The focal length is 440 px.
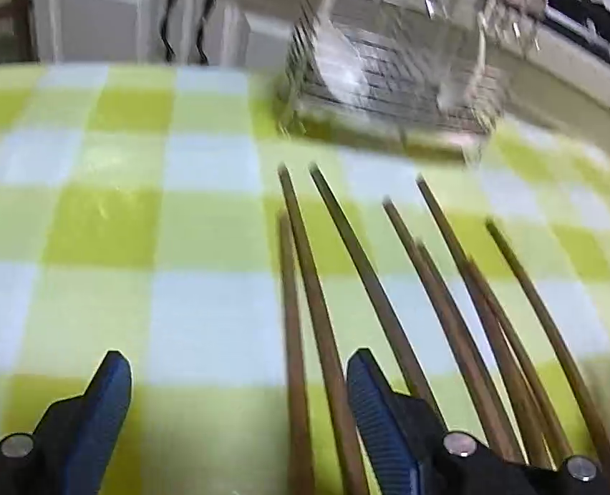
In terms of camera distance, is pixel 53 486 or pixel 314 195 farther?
pixel 314 195

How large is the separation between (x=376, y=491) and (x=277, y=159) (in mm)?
199

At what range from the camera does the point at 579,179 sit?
1.263 ft

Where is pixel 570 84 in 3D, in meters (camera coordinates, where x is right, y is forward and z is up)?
(0.329, 0.439, 0.194)

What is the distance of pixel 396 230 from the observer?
0.255m

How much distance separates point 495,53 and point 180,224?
0.225 metres

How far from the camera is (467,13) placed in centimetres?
22.7

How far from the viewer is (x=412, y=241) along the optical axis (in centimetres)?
25.0

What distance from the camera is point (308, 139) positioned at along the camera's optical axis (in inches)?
11.77

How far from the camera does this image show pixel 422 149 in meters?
0.329

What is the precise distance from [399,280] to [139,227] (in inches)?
5.40

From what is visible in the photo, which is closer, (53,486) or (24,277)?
(53,486)

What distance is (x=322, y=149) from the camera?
0.969ft

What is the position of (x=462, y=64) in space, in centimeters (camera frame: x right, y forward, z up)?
(10.6, 25.7, 11.7)

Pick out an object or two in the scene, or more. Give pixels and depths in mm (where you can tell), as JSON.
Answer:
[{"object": "green-and-white checked tablecloth", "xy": [27, 224], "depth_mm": 195}, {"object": "wire utensil rack", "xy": [392, 66]}]

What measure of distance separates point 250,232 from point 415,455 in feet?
0.542

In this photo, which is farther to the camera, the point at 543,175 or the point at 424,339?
the point at 543,175

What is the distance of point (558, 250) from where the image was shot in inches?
11.44
